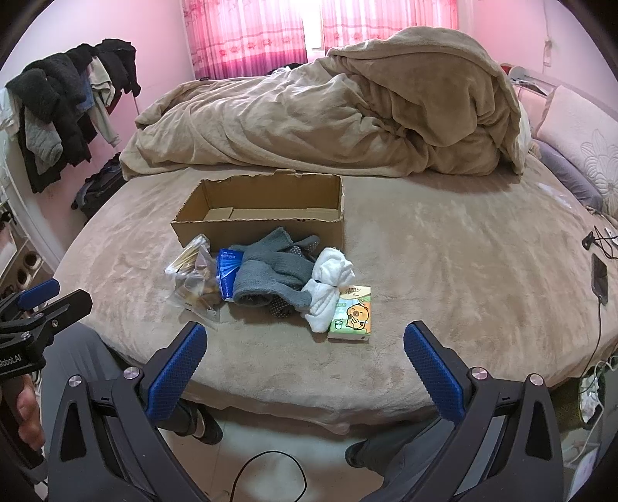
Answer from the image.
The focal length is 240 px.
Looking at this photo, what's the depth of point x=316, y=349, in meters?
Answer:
roughly 0.260m
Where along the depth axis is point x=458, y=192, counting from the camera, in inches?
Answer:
roughly 17.9in
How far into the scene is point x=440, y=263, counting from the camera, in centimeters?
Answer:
roughly 31.8cm
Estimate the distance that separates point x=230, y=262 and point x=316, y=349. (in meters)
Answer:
roughly 0.150m
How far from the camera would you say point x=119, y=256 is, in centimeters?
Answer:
roughly 38.0cm
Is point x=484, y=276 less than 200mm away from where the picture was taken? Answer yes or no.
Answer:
no
